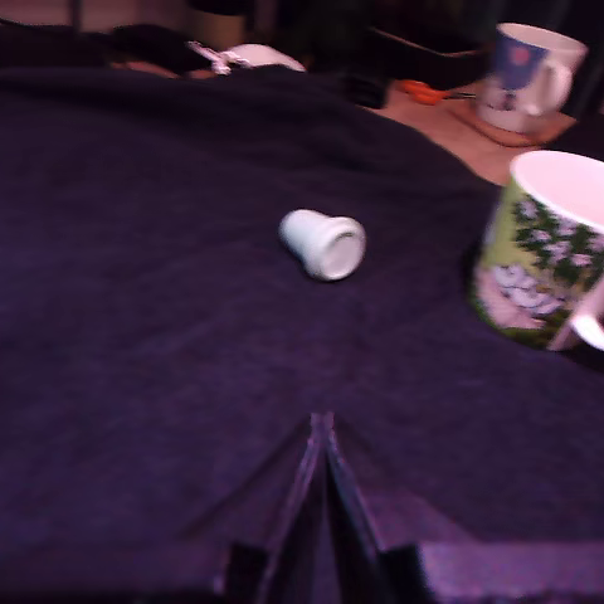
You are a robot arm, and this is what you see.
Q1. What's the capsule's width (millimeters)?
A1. 47 millimeters.

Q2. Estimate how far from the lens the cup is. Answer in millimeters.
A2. 267 millimeters.

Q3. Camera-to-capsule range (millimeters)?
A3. 300 millimeters.

